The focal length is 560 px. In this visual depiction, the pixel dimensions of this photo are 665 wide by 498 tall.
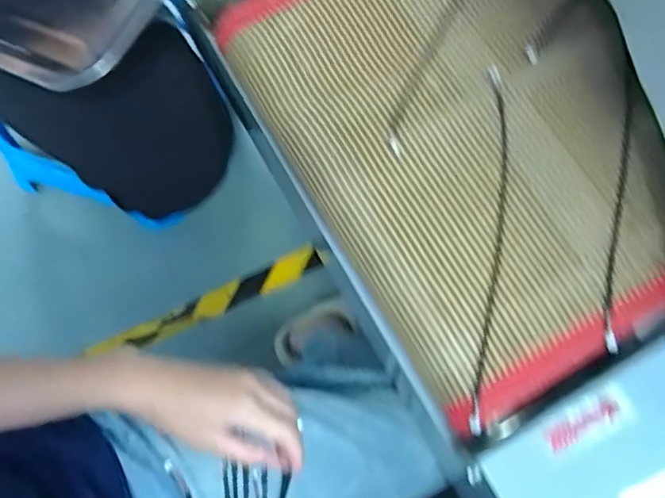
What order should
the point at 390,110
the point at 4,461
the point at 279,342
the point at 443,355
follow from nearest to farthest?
the point at 4,461, the point at 443,355, the point at 390,110, the point at 279,342

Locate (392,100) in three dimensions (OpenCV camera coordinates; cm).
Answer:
(5.0, -12.3, 46.7)

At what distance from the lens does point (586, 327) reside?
1.363 ft

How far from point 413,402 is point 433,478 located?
0.078 metres

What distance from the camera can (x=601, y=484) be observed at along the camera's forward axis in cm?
37.6

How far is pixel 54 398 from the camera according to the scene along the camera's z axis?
1.208 ft

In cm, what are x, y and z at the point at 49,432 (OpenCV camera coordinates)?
(-20.2, 13.1, 40.2)

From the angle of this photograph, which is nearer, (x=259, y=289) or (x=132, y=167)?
(x=132, y=167)

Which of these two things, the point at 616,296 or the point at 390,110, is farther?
the point at 390,110

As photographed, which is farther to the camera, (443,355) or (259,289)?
(259,289)

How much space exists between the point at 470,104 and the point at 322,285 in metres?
0.586

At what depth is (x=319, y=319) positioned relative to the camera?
943 millimetres

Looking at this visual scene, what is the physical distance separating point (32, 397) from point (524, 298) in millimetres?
347

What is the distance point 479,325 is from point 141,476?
0.283 m

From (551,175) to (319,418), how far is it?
0.959 feet

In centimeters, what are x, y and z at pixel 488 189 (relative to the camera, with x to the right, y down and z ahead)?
(12.4, -4.8, 44.9)

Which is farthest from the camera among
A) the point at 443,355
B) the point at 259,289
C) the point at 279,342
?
the point at 259,289

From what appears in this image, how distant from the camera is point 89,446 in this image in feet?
1.397

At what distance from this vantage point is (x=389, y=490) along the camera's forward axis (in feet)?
1.774

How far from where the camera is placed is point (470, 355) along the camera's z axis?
0.412 metres

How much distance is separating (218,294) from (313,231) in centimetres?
21.0

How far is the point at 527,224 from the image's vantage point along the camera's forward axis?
439 mm

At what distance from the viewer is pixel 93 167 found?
576 mm
